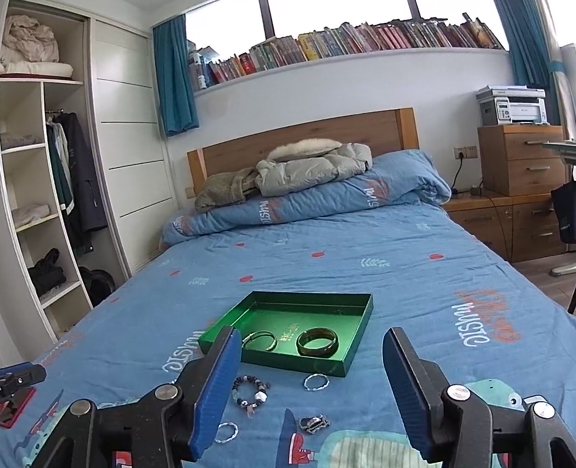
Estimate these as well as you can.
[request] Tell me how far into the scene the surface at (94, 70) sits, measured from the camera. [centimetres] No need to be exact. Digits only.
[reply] 143
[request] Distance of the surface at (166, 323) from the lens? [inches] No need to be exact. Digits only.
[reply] 29
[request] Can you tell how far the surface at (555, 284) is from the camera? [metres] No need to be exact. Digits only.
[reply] 1.18
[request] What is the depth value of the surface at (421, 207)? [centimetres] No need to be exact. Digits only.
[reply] 139
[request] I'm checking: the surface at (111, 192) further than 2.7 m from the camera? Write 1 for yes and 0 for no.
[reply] 0
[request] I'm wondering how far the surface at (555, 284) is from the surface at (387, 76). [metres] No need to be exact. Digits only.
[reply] 1.65
